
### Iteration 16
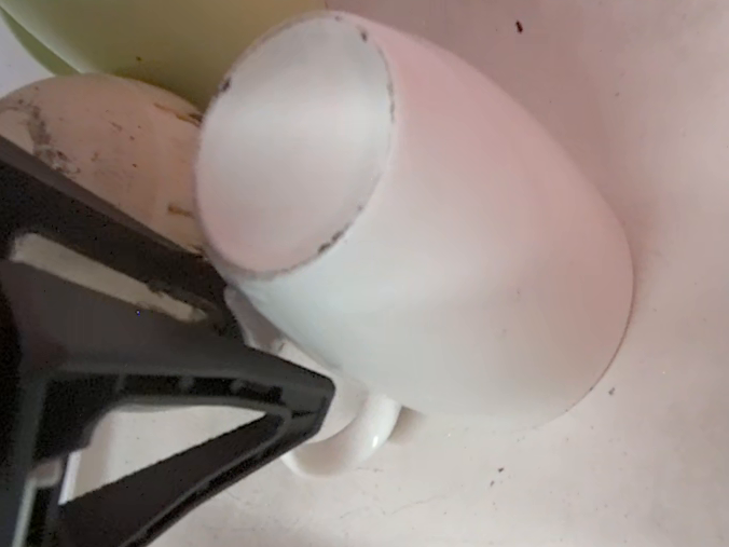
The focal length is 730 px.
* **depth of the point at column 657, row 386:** 189 millimetres

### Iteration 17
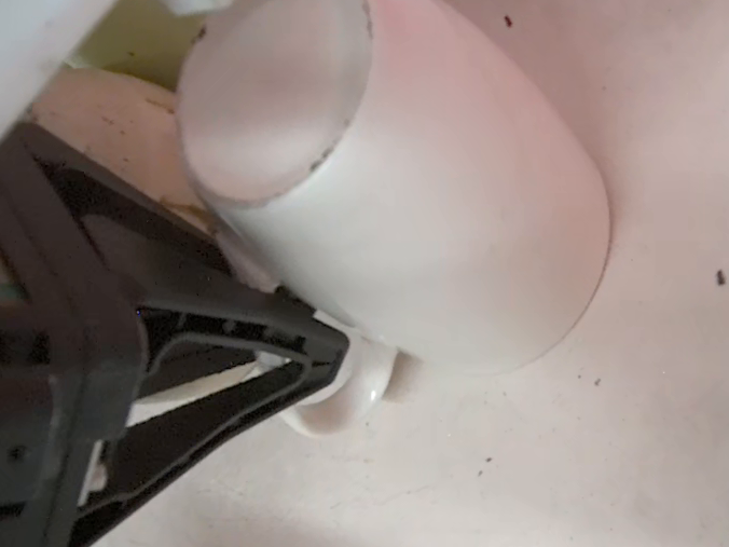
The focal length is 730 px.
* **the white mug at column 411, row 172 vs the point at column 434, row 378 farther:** the point at column 434, row 378
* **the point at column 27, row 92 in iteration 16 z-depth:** 244 millimetres
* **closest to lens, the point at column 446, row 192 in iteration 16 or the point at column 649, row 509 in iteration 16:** the point at column 446, row 192 in iteration 16
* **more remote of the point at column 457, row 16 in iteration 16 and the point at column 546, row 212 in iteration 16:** the point at column 457, row 16 in iteration 16
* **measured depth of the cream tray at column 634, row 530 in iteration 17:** 183 millimetres
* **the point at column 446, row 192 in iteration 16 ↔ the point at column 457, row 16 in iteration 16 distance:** 146 millimetres
